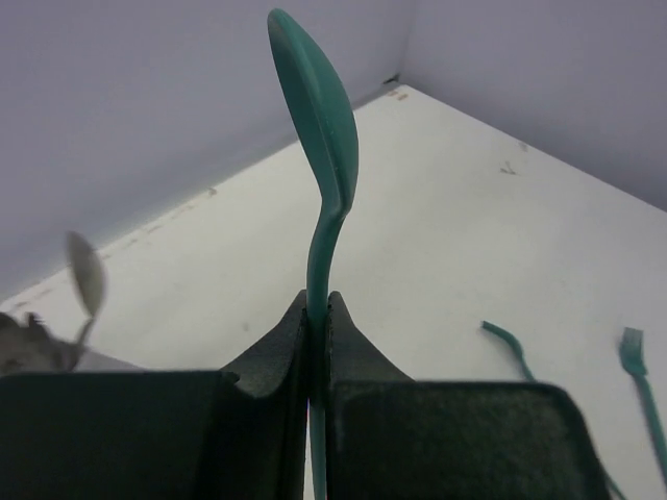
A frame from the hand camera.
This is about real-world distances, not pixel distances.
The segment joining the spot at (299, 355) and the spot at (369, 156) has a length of 21in.
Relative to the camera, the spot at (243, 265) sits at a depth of 17in.
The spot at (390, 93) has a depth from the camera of 29in.
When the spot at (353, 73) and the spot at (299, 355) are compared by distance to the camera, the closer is the spot at (299, 355).
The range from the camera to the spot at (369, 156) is 23in.
